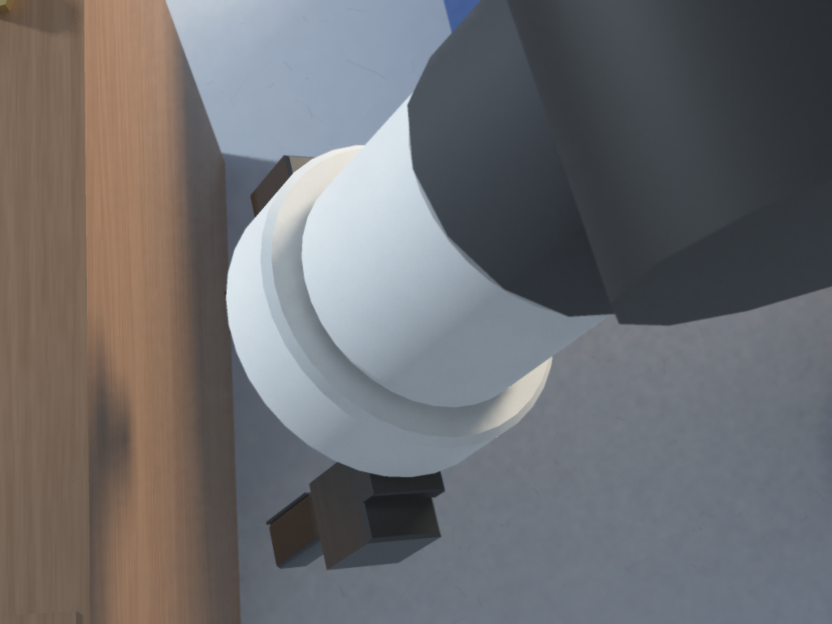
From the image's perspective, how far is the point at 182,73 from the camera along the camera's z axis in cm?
61.5

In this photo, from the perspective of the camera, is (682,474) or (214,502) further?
(682,474)

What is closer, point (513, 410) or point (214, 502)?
point (513, 410)

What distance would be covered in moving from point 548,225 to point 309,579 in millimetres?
459

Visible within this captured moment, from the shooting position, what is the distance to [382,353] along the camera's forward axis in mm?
331

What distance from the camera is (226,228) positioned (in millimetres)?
746

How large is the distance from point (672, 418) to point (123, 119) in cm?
35.8

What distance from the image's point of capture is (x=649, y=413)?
728mm

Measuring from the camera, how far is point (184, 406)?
22.07 inches

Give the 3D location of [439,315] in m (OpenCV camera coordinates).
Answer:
(0.005, 0.001, 0.313)

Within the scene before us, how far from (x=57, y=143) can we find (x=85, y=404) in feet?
0.242

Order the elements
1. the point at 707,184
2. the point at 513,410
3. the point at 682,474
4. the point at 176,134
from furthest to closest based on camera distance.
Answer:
1. the point at 682,474
2. the point at 176,134
3. the point at 513,410
4. the point at 707,184

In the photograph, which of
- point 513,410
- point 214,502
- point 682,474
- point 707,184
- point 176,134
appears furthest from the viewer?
point 682,474

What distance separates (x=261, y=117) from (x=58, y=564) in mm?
423

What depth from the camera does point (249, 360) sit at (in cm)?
35.1

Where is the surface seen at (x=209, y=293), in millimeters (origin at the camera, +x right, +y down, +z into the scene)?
(-93, -8, 660)

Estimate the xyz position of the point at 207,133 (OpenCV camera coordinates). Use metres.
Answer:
(-0.098, -0.084, 0.691)

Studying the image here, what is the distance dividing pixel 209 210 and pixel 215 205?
0.028m

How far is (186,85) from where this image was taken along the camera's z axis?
24.64 inches

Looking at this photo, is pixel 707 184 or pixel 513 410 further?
pixel 513 410

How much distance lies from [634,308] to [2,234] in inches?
8.15

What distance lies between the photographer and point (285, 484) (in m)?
0.719

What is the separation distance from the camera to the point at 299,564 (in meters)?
0.415
